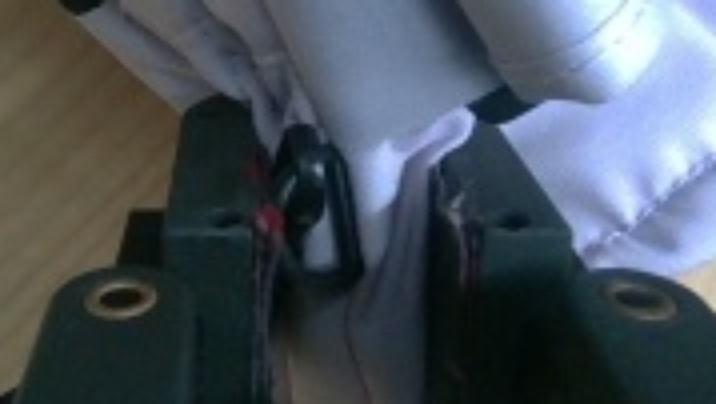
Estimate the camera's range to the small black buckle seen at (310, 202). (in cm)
8.8
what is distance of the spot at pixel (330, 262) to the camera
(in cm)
9.1
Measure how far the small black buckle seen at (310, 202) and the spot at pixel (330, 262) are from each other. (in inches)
0.3
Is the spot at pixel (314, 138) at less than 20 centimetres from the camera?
Yep
